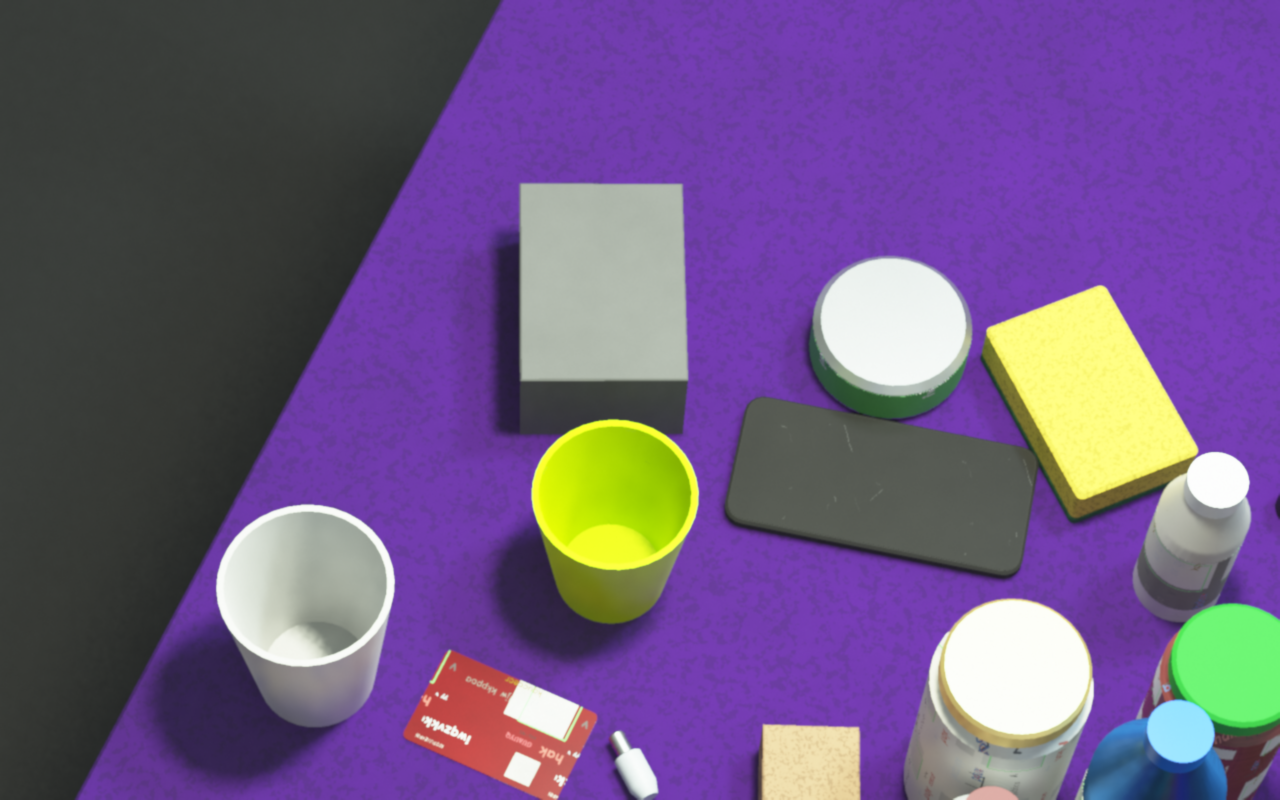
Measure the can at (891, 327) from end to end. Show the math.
Actual size ≈ 8.8 cm
Opposite edges: (870, 415), (909, 259)
Size in the image = √((909 − 870)² + (415 − 259)²) = 161 px
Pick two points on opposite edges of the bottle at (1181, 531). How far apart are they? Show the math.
Actual size ≈ 4.5 cm
Opposite edges: (1152, 520), (1237, 553)
Size in the image = √((1237 − 1152)² + (553 − 520)²) = 91 px
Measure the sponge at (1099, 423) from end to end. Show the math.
Actual size ≈ 11.5 cm
Opposite edges: (1037, 309), (1139, 497)
Size in the image = √((1139 − 1037)² + (497 − 309)²) = 214 px
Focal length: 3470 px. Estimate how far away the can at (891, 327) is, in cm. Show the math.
Distance = focal length × actual size / size in the image = 3470 × 8.8 / 161 = 189.7 cm
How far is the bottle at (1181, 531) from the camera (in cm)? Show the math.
Distance = focal length × actual size / size in the image = 3470 × 4.5 / 91 = 171.6 cm
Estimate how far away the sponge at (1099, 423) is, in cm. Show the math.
Distance = focal length × actual size / size in the image = 3470 × 11.5 / 214 = 186.5 cm
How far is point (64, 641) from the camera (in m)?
2.742
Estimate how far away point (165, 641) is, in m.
1.785
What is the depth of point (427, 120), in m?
2.977
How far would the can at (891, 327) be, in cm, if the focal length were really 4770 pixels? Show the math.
Distance = focal length × actual size / size in the image = 4770 × 8.8 / 161 = 260.7 cm
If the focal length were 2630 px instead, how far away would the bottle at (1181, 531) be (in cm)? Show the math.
Distance = focal length × actual size / size in the image = 2630 × 4.5 / 91 = 130.1 cm
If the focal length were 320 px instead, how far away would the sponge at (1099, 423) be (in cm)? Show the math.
Distance = focal length × actual size / size in the image = 320 × 11.5 / 214 = 17.2 cm
